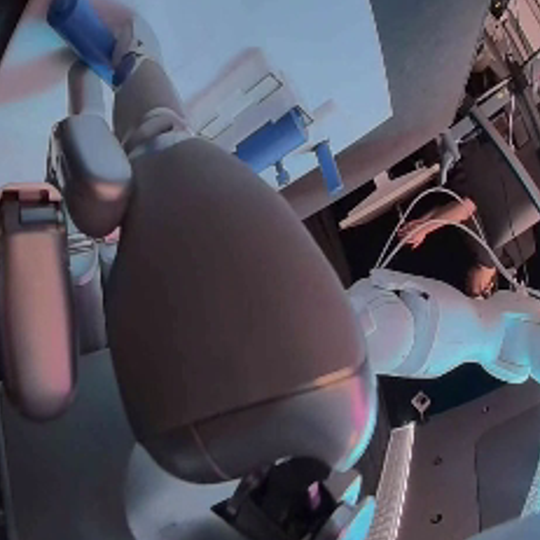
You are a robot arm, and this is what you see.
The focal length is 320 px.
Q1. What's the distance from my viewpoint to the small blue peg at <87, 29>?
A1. ~3.1 inches

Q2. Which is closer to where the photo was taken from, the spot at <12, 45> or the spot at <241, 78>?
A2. the spot at <12, 45>

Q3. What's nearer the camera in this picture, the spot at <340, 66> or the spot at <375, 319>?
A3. the spot at <340, 66>

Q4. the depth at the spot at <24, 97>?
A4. ~3.8 inches

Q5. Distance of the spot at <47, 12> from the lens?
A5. ~2.8 inches

